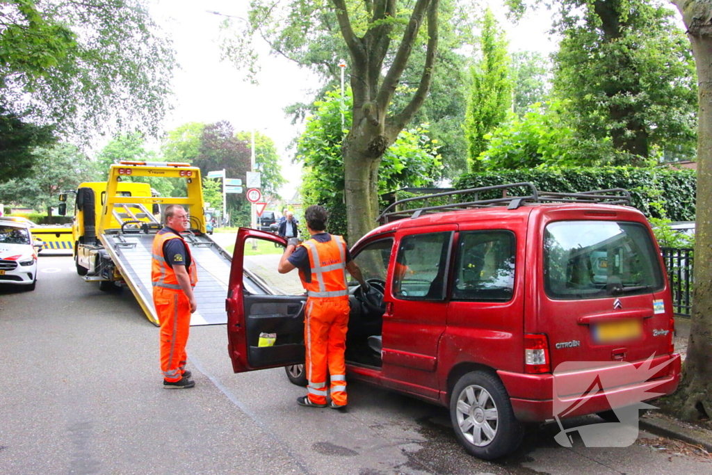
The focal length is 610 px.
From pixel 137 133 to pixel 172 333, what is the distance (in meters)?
14.8

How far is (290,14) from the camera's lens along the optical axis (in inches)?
452

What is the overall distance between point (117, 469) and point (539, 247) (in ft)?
10.5

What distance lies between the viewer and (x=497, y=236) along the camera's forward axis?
4238 mm

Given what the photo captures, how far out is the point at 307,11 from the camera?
11203 millimetres

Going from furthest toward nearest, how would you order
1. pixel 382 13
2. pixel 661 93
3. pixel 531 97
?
pixel 531 97
pixel 661 93
pixel 382 13

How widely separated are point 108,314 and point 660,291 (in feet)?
31.0

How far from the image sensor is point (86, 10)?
52.4ft

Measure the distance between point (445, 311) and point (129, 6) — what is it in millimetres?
15859

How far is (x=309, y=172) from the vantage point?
651 inches

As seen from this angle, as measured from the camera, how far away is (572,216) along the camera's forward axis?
13.6 ft

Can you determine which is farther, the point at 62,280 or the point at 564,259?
the point at 62,280

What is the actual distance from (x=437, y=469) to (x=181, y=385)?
3.14 meters

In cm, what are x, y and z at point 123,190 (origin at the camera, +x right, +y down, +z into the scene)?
(-597, -121, 1552)

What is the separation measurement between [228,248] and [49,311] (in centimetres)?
1599

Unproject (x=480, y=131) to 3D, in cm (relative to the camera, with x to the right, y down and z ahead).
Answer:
(470, -403, 2291)

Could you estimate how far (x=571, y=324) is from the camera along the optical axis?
393 centimetres

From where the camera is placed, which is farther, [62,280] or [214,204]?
[214,204]

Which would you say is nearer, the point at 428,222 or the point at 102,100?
the point at 428,222

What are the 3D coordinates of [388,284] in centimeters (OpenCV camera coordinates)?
(28, 41, 520)

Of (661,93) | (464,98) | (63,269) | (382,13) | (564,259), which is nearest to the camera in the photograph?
(564,259)

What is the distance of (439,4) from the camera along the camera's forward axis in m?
12.1

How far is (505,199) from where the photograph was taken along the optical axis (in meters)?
4.50
